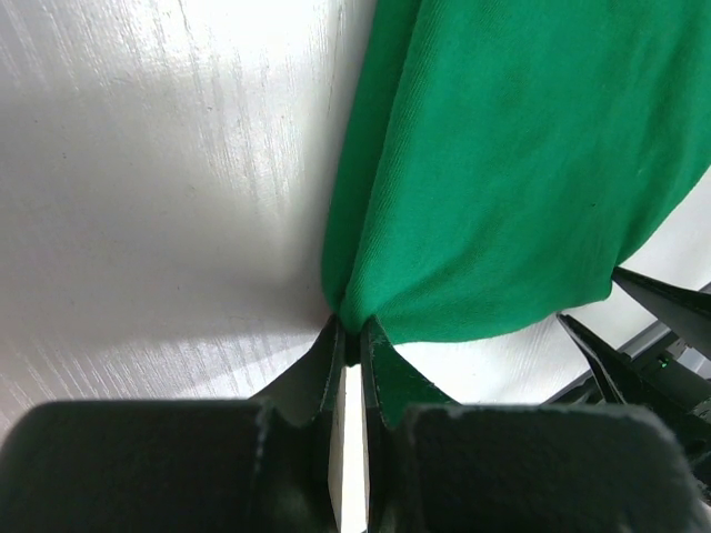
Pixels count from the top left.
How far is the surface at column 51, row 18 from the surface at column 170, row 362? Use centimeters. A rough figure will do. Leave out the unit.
8
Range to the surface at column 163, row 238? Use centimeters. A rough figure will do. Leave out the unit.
10
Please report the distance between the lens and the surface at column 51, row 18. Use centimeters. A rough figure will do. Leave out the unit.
7
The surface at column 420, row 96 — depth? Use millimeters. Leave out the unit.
114
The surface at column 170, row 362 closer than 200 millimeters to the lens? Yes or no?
yes
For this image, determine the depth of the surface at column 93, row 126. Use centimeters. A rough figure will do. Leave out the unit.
8
